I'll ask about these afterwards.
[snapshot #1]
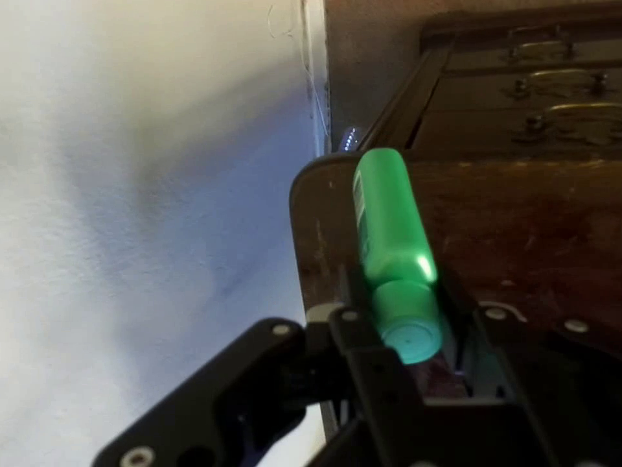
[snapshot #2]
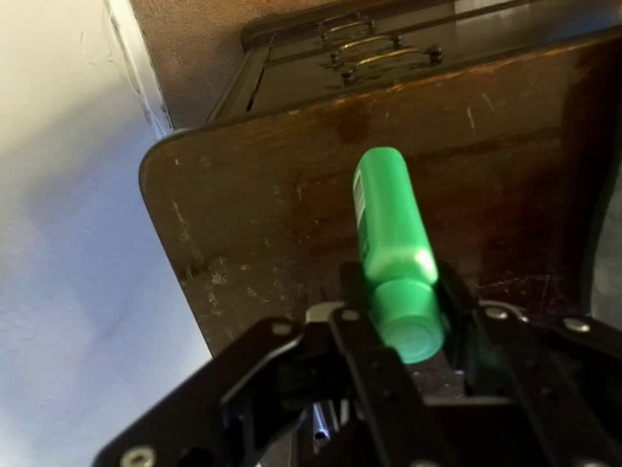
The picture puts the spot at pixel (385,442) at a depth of 7.4 centimetres.
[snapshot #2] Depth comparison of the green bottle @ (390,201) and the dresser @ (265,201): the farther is the dresser.
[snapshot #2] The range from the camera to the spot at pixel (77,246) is 62.6 centimetres.
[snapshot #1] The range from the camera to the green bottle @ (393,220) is 17.0 centimetres.
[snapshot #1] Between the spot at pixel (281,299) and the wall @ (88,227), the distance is 48.9 centimetres.
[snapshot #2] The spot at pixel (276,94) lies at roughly 38.8 centimetres from the camera.
